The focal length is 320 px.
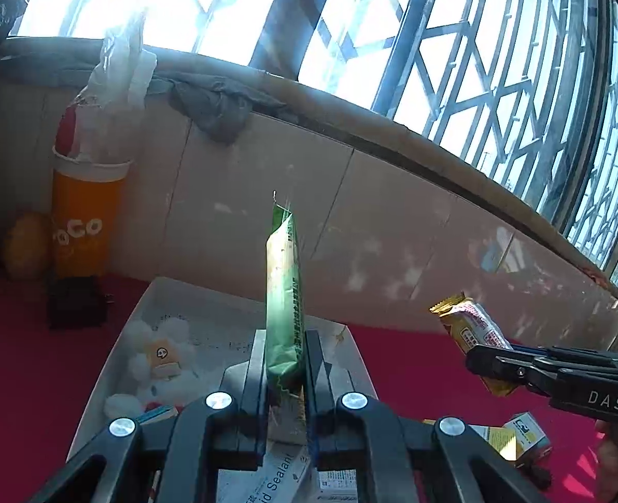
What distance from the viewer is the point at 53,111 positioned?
25.5 centimetres

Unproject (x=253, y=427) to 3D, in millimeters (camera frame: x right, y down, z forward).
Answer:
(-13, 42, 67)

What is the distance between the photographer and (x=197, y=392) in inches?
8.79

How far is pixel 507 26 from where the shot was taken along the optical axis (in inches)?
22.72

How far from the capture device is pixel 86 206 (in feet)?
0.803

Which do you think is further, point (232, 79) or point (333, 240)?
point (333, 240)

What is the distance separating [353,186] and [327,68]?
0.250 m

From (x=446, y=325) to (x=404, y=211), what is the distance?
0.923ft

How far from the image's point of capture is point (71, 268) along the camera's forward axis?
0.266 metres

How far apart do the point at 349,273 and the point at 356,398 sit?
394 mm

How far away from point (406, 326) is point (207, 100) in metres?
0.477

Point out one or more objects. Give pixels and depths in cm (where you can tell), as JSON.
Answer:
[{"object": "small yellow-blue box", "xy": [525, 433], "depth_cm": 28.7}, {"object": "white rectangular cardboard tray", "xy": [103, 391], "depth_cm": 18.9}, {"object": "green foil snack packet", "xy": [283, 287]}]

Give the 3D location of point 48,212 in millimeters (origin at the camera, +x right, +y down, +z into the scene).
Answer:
(-317, -49, 295)

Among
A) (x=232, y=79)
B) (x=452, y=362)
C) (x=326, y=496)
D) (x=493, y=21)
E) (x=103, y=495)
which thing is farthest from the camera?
(x=493, y=21)

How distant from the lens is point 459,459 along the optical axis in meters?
0.051

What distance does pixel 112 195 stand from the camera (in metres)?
0.267

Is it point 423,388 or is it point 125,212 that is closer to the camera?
point 125,212

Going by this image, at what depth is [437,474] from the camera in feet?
0.175
